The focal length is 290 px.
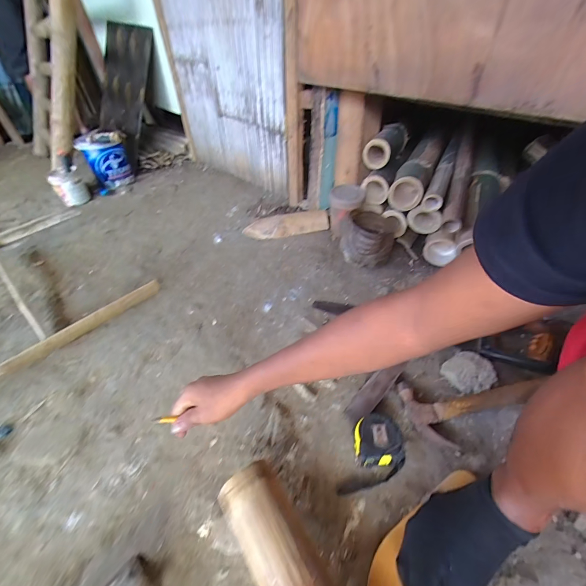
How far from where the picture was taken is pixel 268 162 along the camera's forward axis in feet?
3.758

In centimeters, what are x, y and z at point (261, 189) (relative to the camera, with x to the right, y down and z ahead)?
(-13.3, -44.2, 122.9)

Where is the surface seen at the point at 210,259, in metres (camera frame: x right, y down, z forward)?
(-0.263, -0.106, 0.915)

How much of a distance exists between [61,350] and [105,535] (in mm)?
422

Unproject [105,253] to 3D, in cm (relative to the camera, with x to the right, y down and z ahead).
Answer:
(-65.9, -13.9, 101.0)

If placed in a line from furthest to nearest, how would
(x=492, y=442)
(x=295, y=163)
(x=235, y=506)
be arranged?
1. (x=295, y=163)
2. (x=492, y=442)
3. (x=235, y=506)

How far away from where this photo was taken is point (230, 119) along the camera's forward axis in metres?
1.176

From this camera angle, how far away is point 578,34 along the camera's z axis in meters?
0.419

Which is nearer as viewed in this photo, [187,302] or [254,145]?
[187,302]

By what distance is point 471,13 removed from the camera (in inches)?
18.00

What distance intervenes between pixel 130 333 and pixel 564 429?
0.771 m

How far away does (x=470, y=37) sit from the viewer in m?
0.503

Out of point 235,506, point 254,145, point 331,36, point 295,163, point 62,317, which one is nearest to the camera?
point 235,506

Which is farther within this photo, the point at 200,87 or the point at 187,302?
the point at 200,87

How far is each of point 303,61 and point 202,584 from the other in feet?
3.569

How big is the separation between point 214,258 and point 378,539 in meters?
0.779

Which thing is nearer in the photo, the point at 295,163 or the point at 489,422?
the point at 489,422

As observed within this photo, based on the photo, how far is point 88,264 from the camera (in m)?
0.970

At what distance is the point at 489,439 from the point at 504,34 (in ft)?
2.256

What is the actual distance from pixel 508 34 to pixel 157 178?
139.5 centimetres

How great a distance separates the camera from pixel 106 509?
1.529ft

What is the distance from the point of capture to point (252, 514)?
1.171 ft

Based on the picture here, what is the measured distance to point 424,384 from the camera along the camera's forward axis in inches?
23.30
